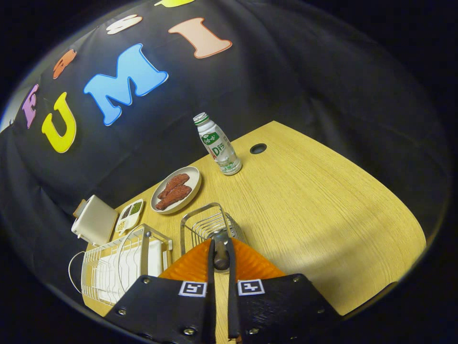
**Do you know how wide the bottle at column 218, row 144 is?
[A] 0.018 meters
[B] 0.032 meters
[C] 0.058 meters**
[C] 0.058 meters

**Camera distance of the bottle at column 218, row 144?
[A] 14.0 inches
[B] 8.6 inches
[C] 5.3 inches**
[A] 14.0 inches

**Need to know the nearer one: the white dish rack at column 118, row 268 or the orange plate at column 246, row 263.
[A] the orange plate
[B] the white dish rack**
[A] the orange plate

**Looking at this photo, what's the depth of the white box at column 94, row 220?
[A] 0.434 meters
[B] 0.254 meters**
[A] 0.434 meters

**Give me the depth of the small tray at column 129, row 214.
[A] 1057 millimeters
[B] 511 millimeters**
[B] 511 millimeters

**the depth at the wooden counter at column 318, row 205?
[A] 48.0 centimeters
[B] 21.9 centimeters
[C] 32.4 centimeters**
[B] 21.9 centimeters

